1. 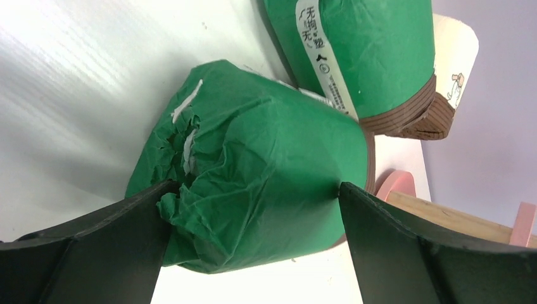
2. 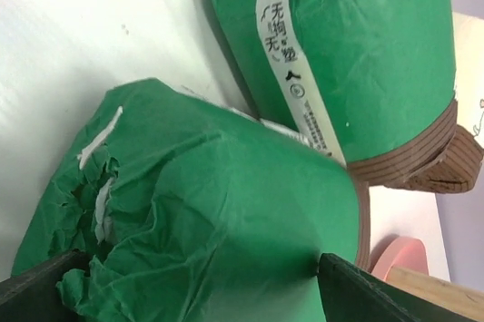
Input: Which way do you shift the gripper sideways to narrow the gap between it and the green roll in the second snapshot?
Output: right
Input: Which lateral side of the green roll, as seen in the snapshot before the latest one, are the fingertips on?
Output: left
